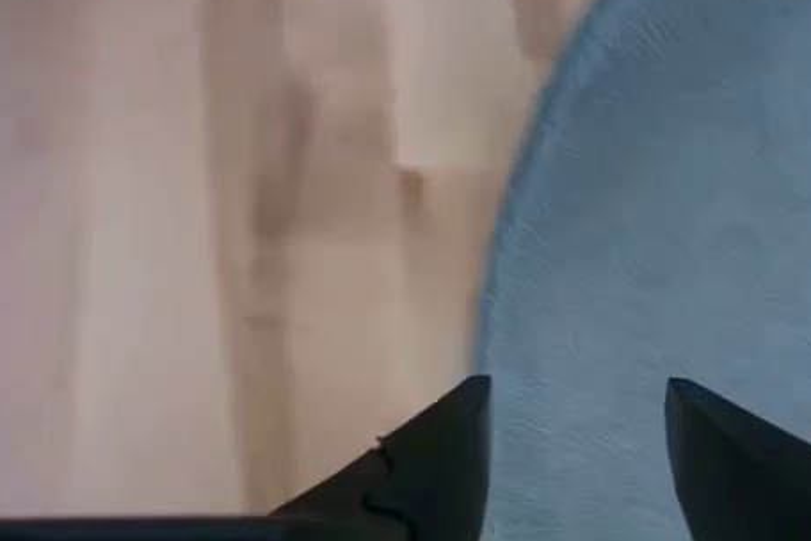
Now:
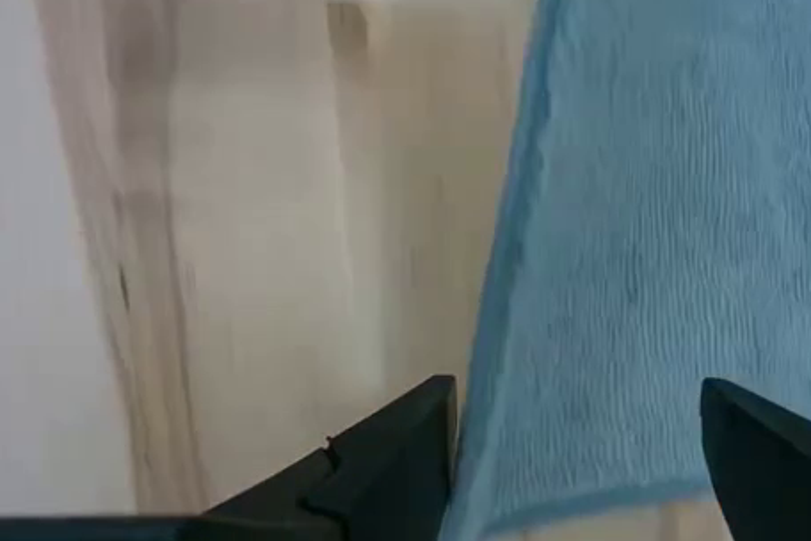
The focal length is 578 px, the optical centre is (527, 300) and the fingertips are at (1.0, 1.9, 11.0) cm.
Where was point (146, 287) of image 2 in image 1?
[267, 389]
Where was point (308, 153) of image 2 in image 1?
[379, 287]
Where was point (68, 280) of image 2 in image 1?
[214, 384]
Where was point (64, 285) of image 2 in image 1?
[212, 388]
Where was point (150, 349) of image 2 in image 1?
[266, 442]
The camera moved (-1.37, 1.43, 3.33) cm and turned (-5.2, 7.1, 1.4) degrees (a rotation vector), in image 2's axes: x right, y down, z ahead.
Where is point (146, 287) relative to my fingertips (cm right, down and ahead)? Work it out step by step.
Same point in image 1: (267, 389)
Lens distortion: small
Corrected for the turn = (267, 389) rotated by (5.2, -7.1, -1.4) degrees = (181, 348)
Shift in y = 348 - 287 = 61 px
Pixels from centre = 348 - 300 = 48 px
Depth = (focal length * move down - pixels from centre * move ahead) / shift = (578 * 1.43 - 48 * 3.33) / 61 = (826.54 - 159.84) / 61 = 666.7 / 61 = 10.9 cm
Right of the camera = (x - centre x) * depth / focal length = (146 - 527) * 10.9 / 578 = -7.2 cm
Down from the camera = (y - centre y) * depth / focal length = (287 - 300) * 10.9 / 578 = -0.2 cm
Offset = (right, down, depth) - fingertips = (-7.2, -0.2, 10.9) - (1.0, 1.9, 11.0) = (-8.2, -2.1, -0.1) cm
Between the fingers? no
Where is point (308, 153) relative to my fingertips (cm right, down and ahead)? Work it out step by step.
Same point in image 1: (379, 287)
Lens distortion: small
Corrected for the turn = (379, 287) rotated by (5.2, -7.1, -1.4) degrees = (298, 237)
Shift in y = 237 - 153 = 84 px
Pixels from centre = 237 - 300 = -63 px
Depth = (focal length * move down - pixels from centre * move ahead) / shift = (578 * 1.43 - (-63) * 3.33) / 84 = (826.54 - (-209.79)) / 84 = 1036.33 / 84 = 12.3 cm
Right of the camera = (x - centre x) * depth / focal length = (308 - 527) * 12.3 / 578 = -4.7 cm
Down from the camera = (y - centre y) * depth / focal length = (153 - 300) * 12.3 / 578 = -3.1 cm
Offset = (right, down, depth) - fingertips = (-4.7, -3.1, 12.3) - (1.0, 1.9, 11.0) = (-5.7, -5.0, 1.3) cm
Between the fingers? no
